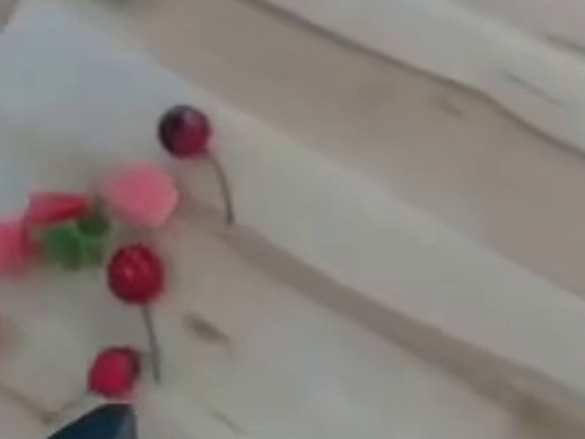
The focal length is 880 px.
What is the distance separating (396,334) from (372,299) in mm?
18

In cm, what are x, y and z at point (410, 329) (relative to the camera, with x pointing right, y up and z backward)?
(5.0, -4.7, -37.1)

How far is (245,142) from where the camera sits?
1.324 ft

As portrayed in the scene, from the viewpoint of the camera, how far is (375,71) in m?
0.399

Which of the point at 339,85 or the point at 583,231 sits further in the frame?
the point at 339,85

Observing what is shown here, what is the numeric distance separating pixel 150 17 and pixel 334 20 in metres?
0.088

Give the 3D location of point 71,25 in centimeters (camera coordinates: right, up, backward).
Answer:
(-10.5, 9.2, -43.3)

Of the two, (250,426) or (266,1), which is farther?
(266,1)

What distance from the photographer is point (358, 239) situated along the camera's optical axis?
0.384 meters

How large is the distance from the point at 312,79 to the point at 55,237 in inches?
5.24

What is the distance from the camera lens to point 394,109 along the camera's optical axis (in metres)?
0.394

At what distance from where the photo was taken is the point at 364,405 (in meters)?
0.368

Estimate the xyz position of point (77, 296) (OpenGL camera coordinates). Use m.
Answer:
(-0.098, -0.036, -0.402)

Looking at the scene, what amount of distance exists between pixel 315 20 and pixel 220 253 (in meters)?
0.114

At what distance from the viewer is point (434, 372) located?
1.199 feet

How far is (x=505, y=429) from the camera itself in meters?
0.355

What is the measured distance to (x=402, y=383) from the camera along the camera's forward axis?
36.7cm

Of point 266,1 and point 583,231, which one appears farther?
point 266,1

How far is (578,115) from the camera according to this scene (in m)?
0.378

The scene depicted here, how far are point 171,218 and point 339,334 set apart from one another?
3.67 inches
